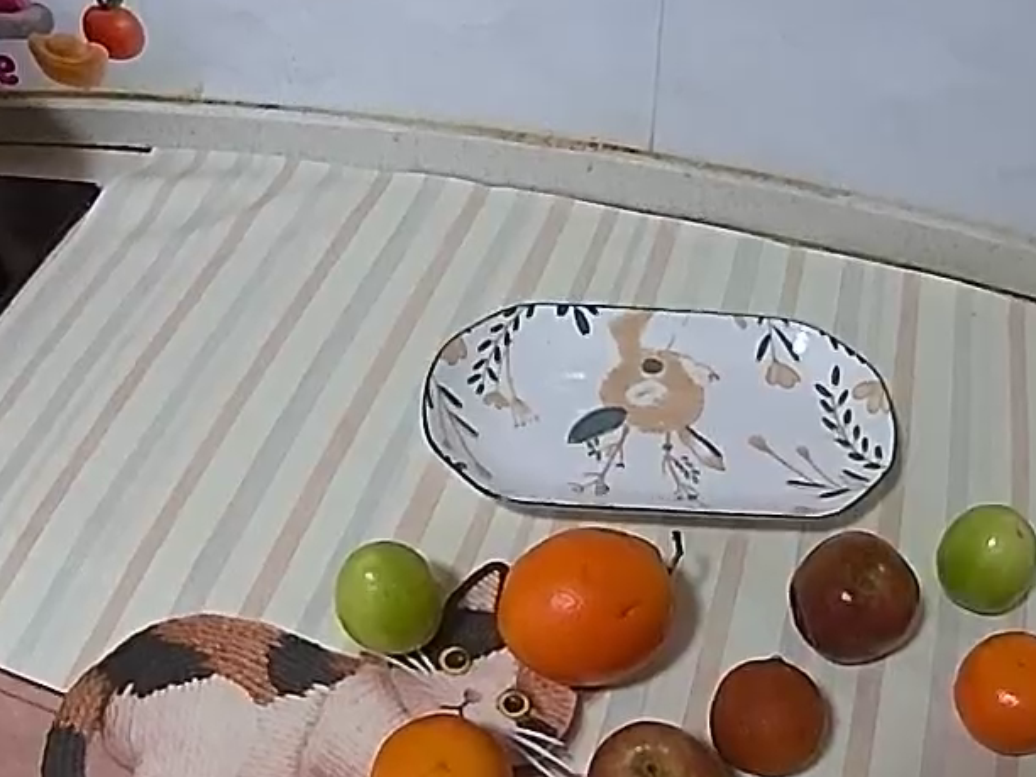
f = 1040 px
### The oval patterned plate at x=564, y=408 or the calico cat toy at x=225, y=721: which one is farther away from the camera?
The oval patterned plate

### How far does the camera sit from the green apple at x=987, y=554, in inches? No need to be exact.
Approx. 20 in

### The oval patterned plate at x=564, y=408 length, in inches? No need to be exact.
Approx. 11 in

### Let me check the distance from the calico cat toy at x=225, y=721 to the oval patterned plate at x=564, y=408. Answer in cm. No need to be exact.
Approx. 27 cm

